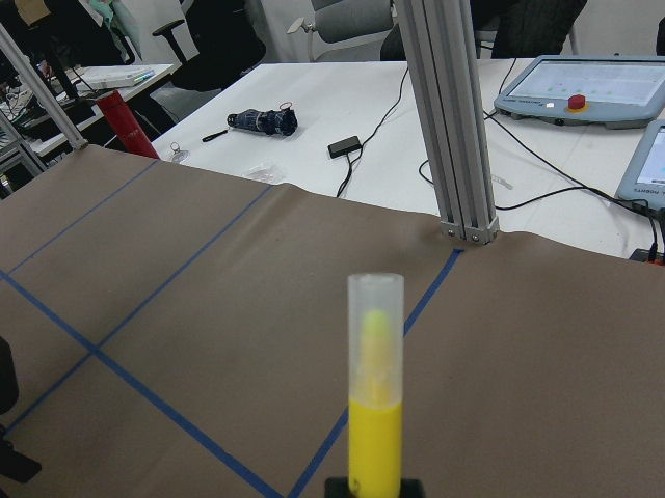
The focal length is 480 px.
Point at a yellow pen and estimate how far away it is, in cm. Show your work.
Position in the image: (375, 293)
Edge pixels: (349, 385), (401, 385)
Apparent span = 401 - 349 = 52 px
Physical span ~ 1.5 cm
Depth = focal length * physical span / apparent span = 480 * 1.5 / 52 = 13.8 cm
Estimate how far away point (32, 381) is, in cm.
68.3
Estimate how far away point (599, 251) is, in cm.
66.9
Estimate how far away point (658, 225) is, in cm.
66.6
